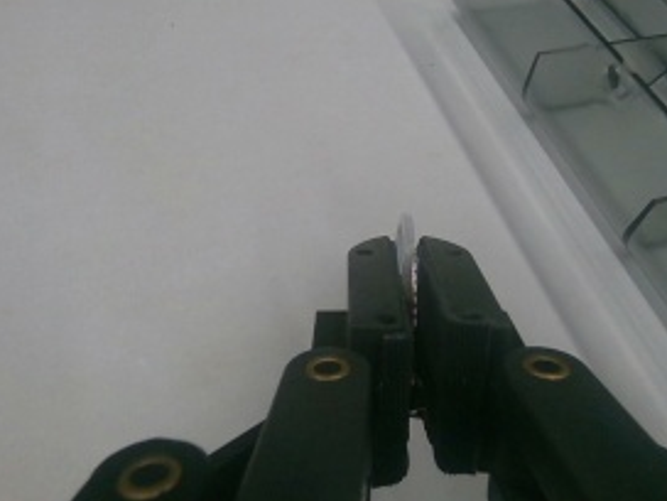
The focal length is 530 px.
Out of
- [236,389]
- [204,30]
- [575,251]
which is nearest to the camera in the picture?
[236,389]

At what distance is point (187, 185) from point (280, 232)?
0.032 metres

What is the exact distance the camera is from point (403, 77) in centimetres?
18.9

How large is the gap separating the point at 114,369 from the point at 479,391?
0.089 metres

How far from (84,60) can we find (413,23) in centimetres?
12.1

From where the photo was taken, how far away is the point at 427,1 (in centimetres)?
21.6

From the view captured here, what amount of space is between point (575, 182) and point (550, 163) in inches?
0.46

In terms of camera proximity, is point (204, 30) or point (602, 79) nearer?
point (602, 79)

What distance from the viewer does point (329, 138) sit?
171 millimetres

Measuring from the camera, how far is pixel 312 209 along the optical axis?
155mm

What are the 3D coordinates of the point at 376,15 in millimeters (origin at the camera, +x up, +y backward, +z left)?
(92, -208, -17)

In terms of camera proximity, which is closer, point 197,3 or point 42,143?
point 42,143

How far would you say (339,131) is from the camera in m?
0.173

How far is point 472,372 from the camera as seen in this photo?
7.4cm

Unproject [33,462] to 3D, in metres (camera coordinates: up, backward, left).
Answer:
(-0.045, -0.114, 0.064)

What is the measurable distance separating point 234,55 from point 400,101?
62 millimetres

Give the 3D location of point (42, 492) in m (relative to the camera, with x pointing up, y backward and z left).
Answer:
(-0.050, -0.111, 0.060)

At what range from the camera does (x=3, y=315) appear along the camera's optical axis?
132mm

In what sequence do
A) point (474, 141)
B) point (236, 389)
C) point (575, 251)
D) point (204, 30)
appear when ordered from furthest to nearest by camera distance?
1. point (204, 30)
2. point (474, 141)
3. point (575, 251)
4. point (236, 389)

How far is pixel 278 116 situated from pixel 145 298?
0.242 feet

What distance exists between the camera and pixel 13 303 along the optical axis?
13.4 centimetres

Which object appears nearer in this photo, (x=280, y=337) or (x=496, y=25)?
(x=280, y=337)

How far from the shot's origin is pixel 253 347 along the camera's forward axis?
131mm
